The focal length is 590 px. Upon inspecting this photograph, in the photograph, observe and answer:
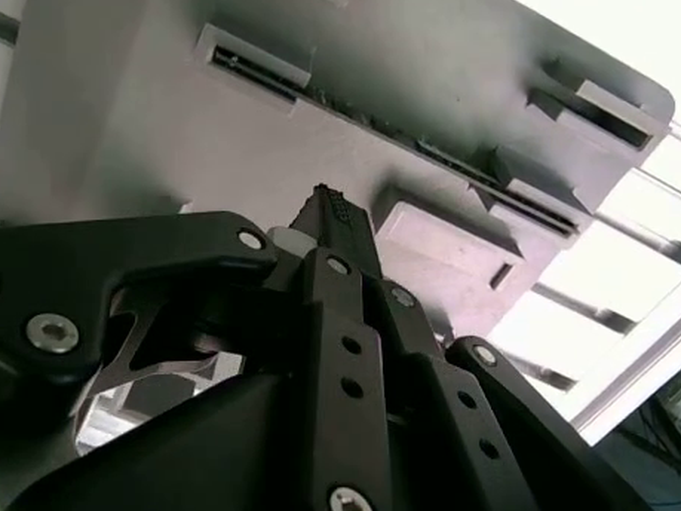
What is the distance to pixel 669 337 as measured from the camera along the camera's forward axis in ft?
0.907

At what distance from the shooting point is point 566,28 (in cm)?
20.0

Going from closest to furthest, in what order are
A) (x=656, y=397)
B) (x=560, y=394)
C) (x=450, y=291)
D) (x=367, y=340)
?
(x=367, y=340)
(x=450, y=291)
(x=560, y=394)
(x=656, y=397)

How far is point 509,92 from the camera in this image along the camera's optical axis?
0.210 meters

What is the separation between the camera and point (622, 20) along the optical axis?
0.665ft

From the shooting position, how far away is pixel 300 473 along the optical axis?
0.221ft

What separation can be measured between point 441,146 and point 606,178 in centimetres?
6.4

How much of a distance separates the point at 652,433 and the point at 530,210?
119.4 cm

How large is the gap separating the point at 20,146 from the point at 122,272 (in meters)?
0.156

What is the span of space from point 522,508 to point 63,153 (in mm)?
200

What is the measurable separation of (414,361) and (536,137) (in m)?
0.140

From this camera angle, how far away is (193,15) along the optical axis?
0.627ft

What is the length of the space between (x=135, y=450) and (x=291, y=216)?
16.9cm

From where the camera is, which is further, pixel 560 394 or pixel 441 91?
pixel 560 394

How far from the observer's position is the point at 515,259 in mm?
231

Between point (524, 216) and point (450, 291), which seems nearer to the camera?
point (524, 216)

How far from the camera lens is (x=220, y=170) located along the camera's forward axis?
0.720 ft

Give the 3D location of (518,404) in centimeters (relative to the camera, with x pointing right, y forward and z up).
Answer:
(3.4, 11.5, -2.8)

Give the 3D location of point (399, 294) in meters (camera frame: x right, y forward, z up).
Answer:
(0.013, 0.136, -0.009)

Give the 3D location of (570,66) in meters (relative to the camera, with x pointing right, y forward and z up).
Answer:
(0.077, 0.205, 0.064)

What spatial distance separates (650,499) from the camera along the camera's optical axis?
1.687 metres

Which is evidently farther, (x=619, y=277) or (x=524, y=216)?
(x=619, y=277)

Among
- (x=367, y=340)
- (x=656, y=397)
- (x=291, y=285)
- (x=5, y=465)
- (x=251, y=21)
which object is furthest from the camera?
(x=656, y=397)
